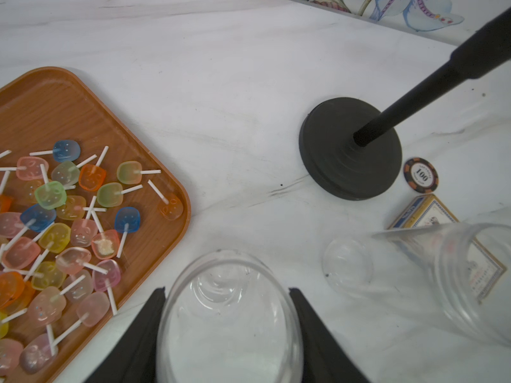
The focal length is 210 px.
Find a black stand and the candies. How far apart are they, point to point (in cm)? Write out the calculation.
Black stand: at (350, 149), depth ≈ 22.4 cm
Candies: at (21, 255), depth ≈ 17.7 cm
Offset in the image plane ≈ 31.2 cm
Depth offset = 22.4 − 17.7 = 4.7 cm
Distance = √(offset in the image plane² + depth offset²) = √(31.2² + 4.7²) = 31.6 cm
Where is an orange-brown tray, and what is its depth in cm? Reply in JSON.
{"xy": [42, 99], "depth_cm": 21.7}
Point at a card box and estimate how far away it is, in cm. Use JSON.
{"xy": [423, 215], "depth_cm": 21.3}
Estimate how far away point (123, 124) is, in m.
0.211
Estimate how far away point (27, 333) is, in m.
0.165
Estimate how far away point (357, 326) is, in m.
0.196
